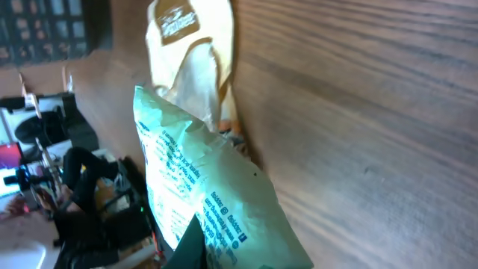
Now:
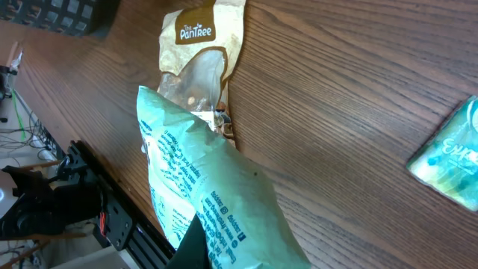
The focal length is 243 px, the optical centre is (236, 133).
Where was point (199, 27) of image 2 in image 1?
[179, 15]
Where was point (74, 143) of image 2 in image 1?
[121, 160]
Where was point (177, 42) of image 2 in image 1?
[163, 43]
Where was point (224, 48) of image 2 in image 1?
[212, 40]
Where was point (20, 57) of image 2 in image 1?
[71, 79]
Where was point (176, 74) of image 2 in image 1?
[170, 86]
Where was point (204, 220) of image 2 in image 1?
moved
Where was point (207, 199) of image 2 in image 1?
moved
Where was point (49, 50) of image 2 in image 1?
[83, 69]
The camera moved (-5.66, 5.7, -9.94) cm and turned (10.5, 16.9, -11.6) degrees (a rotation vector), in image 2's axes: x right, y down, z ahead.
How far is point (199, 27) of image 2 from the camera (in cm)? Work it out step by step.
Same point in image 1: (179, 15)
Lens distortion: small
With the camera's turn undone = (179, 15) rotated by (-10.5, -16.9, 11.6) degrees = (126, 41)
Shift in x = 126 - 199 = -73 px
Pixels from centre = 126 - 236 = -110 px
Depth = (focal length × move right - pixels from centre × move ahead) / shift = (243 × (-5.66) - (-110) × (-9.94)) / (-73) = (-1375.38 - 1093.4) / (-73) = -2468.78 / (-73) = 33.8 cm
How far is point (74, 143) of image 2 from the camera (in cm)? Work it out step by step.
Same point in image 1: (121, 160)
Lens distortion: small
With the camera's turn undone = (121, 160) rotated by (-10.5, -16.9, 11.6) degrees = (0, 179)
Shift in x = 0 - 74 = -74 px
Pixels from centre = 0 - 236 = -236 px
Depth = (focal length × move right - pixels from centre × move ahead) / shift = (243 × (-5.66) - (-236) × (-9.94)) / (-74) = (-1375.38 - 2345.84) / (-74) = -3721.22 / (-74) = 50.3 cm
